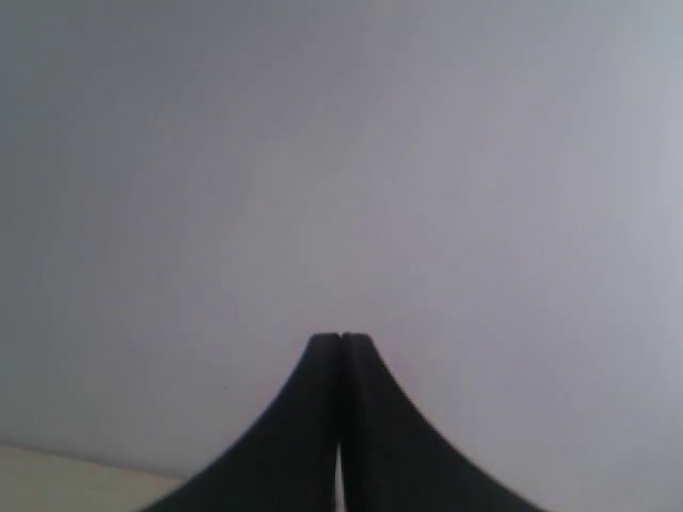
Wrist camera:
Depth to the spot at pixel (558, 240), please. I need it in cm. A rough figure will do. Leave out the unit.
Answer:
68
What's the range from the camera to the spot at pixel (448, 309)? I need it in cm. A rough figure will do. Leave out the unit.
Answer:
68
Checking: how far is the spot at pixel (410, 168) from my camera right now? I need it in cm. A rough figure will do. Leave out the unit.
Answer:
62
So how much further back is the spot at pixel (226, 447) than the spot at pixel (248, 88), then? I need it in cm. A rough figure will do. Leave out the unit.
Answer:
10
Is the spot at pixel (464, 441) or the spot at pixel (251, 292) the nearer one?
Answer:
spot at pixel (251, 292)
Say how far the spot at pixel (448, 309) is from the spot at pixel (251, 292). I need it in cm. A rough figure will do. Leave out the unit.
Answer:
25
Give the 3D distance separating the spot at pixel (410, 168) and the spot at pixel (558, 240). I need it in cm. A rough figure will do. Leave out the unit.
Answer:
22
